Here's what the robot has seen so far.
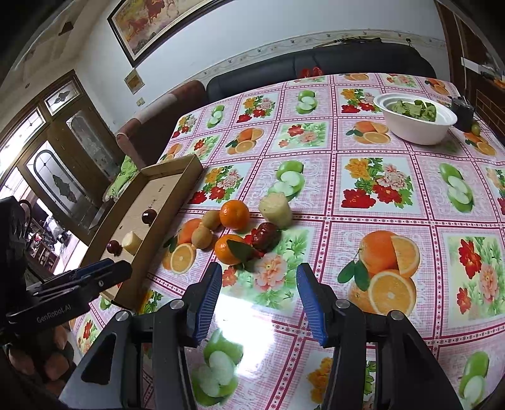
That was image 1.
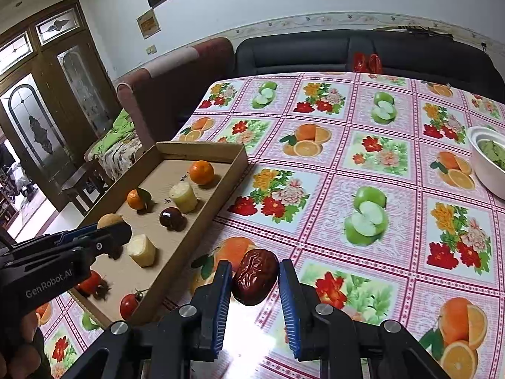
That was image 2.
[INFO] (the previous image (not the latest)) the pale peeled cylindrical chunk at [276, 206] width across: 0.030 m
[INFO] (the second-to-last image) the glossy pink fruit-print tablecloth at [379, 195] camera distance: 0.195 m
